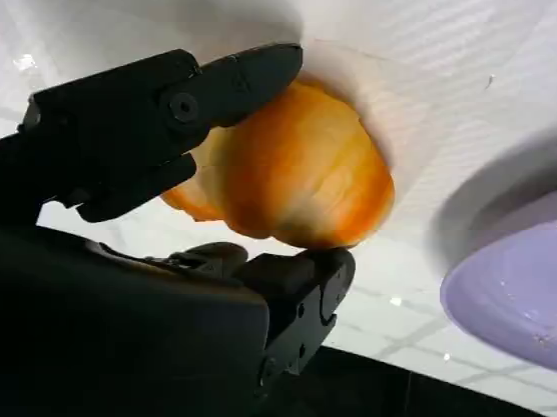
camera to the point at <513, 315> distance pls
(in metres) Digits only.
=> 0.222
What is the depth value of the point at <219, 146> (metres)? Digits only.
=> 0.130
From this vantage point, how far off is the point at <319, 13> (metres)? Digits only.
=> 0.117
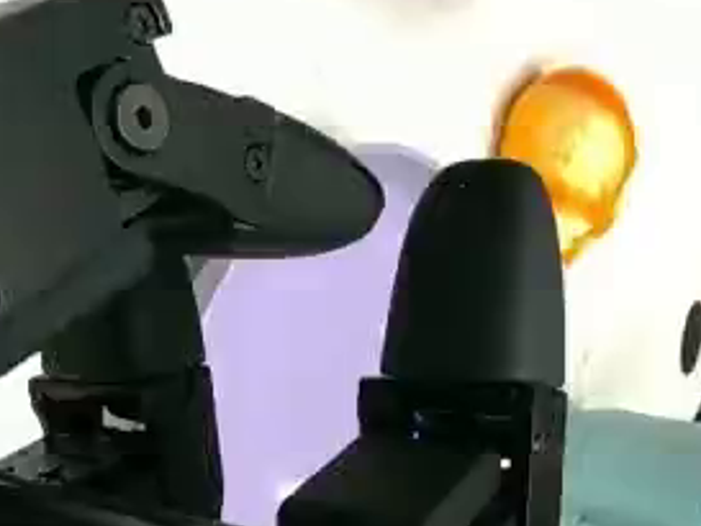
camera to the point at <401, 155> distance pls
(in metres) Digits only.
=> 0.340
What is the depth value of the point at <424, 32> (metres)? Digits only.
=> 0.376
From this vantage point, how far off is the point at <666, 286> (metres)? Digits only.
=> 0.685
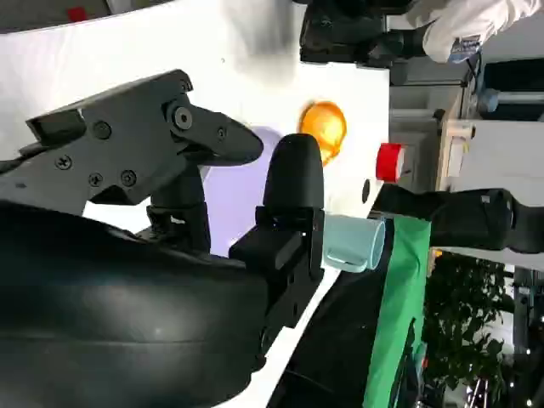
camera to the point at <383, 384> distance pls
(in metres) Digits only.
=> 0.868
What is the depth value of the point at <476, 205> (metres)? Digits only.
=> 1.369
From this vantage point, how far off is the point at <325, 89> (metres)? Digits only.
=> 0.482
